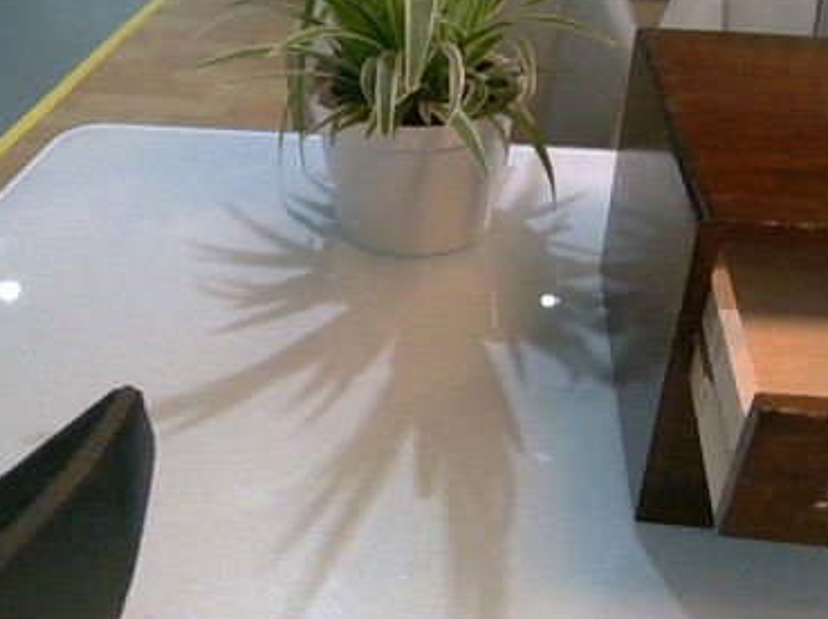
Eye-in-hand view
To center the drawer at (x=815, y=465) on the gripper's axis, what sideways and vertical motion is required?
14.1 centimetres right and 17.1 centimetres down

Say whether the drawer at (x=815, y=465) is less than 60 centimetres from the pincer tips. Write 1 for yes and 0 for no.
1

